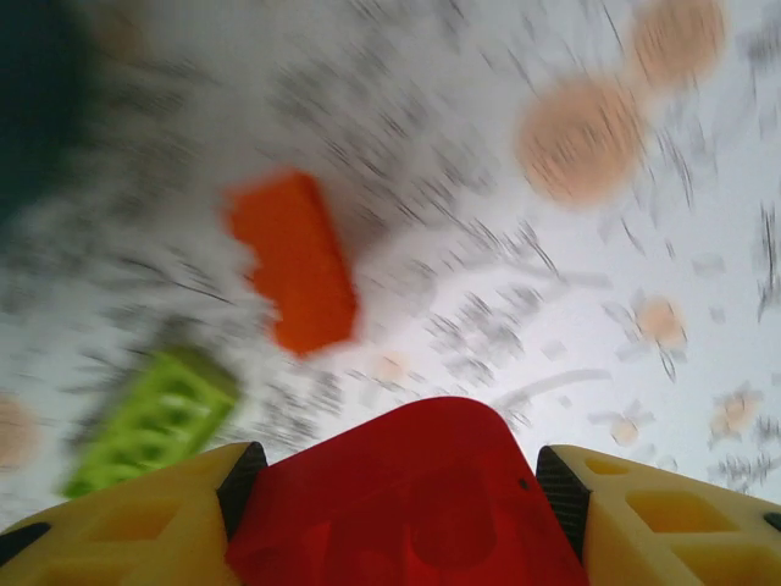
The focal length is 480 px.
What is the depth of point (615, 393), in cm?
16.6
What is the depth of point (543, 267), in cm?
15.6
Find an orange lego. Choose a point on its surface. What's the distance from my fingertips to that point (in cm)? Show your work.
Where the fingertips would meet: pixel (403, 467), depth ≈ 9.4 cm
Orange lego: pixel (281, 219), depth ≈ 12.0 cm
Ahead = object depth − fingertip depth = 12.0 − 9.4 = 2.6 cm
Right of the fingertips ≈ -3.0 cm
Down from the fingertips ≈ -5.3 cm
Total distance = √(ahead² + right² + down²) = √(2.6² + (-3.0)² + (-5.3)²) = 6.6 cm
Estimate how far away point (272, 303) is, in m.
0.12
